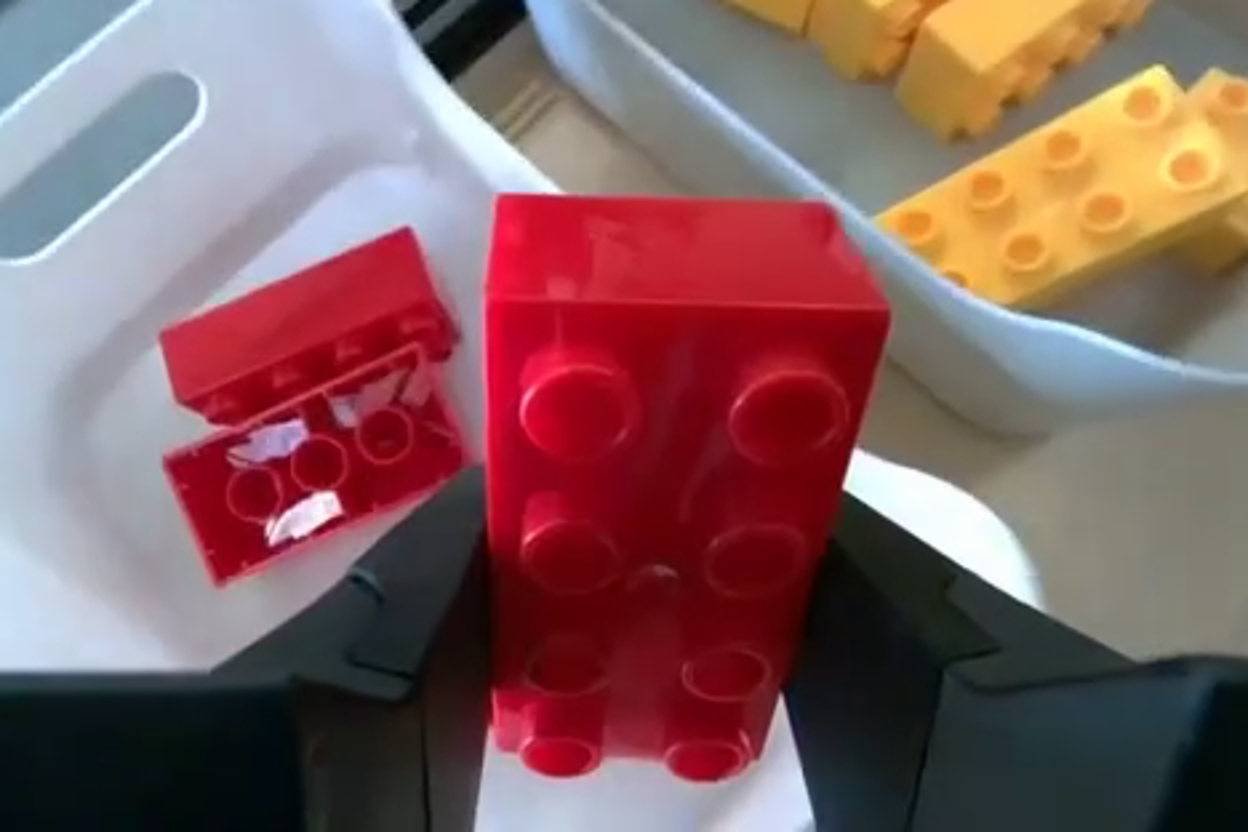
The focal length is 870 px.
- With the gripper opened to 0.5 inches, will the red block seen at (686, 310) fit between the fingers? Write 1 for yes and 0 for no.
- 0
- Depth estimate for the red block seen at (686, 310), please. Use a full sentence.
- The distance between the lens and the red block seen at (686, 310) is 3 inches.
